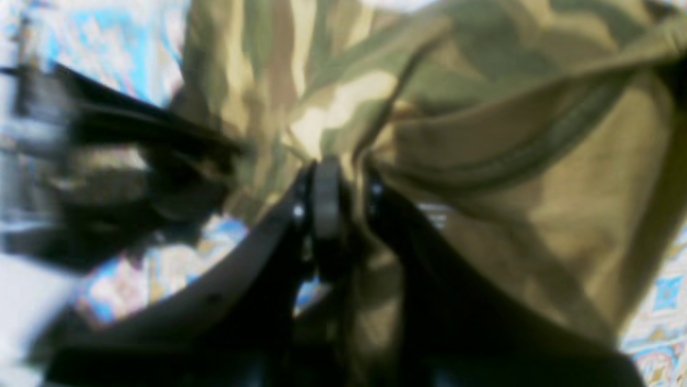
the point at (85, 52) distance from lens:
18.9 cm
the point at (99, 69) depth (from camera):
19.0 cm
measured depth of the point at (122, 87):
19.2 cm
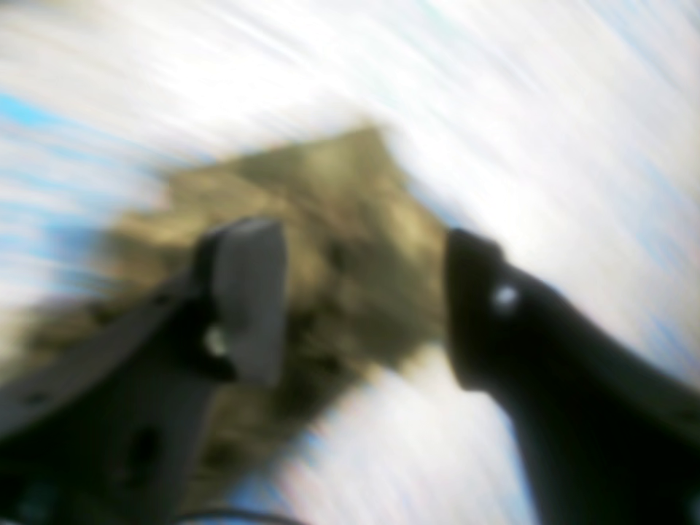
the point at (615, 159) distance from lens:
37.1 cm
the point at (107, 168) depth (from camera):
21.0 cm
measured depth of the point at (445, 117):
28.9 cm
